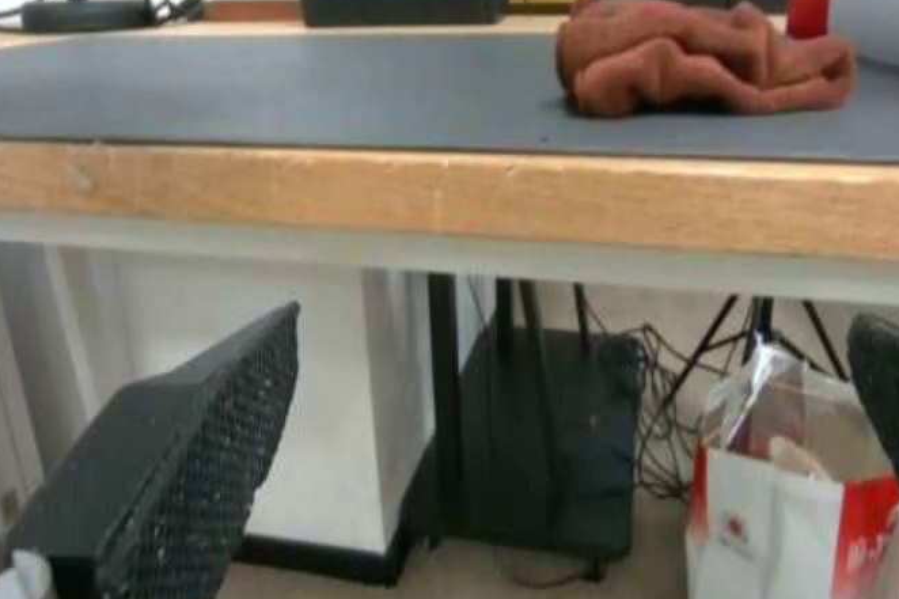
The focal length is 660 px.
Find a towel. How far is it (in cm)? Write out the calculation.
Location: (633, 53)
Opposite edges: (557, 42), (851, 87)
Apparent size = sqrt((851 - 557)^2 + (87 - 42)^2) = 297 px
Physical size ≈ 13.2 cm
Depth = focal length * physical size / apparent size = 660 * 13.2 / 297 = 29.3 cm
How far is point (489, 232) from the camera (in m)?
0.249
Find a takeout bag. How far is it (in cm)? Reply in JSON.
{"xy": [796, 495], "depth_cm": 92.7}
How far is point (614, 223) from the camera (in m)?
0.238
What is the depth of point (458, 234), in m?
0.251
